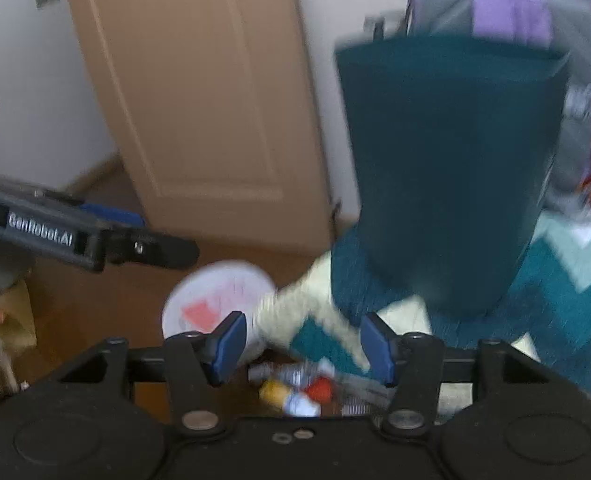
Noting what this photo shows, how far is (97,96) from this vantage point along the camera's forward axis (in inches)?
38.87

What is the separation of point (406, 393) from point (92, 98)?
2490 mm

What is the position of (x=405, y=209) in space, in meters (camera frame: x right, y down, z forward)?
(0.105, -0.030, 0.321)

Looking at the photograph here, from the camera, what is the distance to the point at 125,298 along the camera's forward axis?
1.094 meters

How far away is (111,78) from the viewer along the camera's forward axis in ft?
3.008

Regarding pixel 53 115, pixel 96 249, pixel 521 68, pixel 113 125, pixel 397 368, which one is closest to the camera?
pixel 397 368

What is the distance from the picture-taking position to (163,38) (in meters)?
0.768

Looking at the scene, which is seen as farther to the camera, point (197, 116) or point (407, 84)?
point (197, 116)

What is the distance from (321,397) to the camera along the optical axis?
0.700 meters

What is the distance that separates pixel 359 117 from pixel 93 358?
0.281 m

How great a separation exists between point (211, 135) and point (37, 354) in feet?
3.215

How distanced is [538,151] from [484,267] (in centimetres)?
13.1

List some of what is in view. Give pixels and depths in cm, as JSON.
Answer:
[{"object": "wooden door", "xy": [199, 60], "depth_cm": 78.4}, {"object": "round white paper plate", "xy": [218, 299], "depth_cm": 77.3}]

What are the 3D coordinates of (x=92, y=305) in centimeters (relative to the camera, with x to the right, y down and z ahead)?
(-73.8, 23.5, 109.3)

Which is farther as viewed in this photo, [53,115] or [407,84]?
[53,115]

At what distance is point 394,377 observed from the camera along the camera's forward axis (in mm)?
86

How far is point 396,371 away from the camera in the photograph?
8.6cm

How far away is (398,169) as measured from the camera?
0.297 meters
